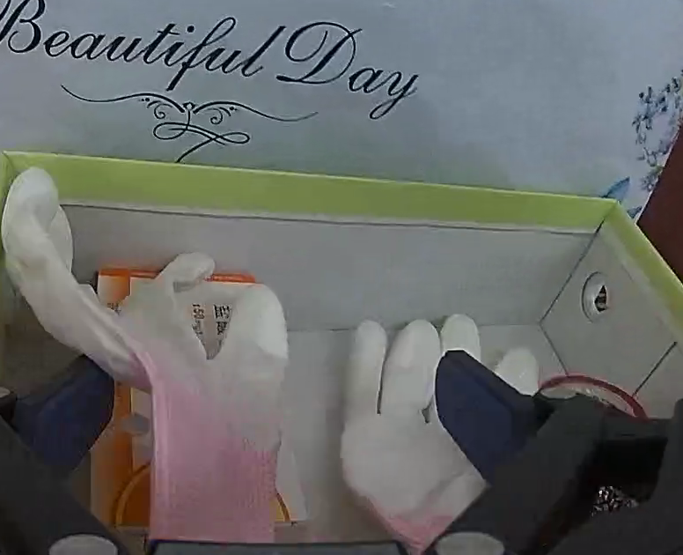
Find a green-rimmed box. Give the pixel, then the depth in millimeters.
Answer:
(283, 181), 244 millimeters

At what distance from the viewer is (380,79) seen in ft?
0.81

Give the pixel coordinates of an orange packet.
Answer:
(116,453)

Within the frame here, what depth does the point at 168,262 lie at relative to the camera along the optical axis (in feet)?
0.82

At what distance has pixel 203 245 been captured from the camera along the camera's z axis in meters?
0.25

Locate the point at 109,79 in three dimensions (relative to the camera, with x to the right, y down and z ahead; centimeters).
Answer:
(-8.5, -7.2, 22.3)

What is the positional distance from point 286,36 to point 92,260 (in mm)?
113

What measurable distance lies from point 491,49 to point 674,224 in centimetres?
17.5

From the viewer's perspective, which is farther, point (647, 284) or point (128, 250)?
point (647, 284)

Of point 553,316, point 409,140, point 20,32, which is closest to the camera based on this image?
point 20,32

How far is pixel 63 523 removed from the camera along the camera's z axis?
65 mm

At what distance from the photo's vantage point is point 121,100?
230 mm

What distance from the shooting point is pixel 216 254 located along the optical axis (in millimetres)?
255

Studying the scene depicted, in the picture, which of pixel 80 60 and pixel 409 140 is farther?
pixel 409 140

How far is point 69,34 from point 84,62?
1.2cm

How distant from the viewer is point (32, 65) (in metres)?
0.21

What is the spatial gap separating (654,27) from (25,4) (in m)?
0.26

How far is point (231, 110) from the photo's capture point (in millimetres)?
242

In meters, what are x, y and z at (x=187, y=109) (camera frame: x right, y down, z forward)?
(-0.058, -0.064, 0.239)
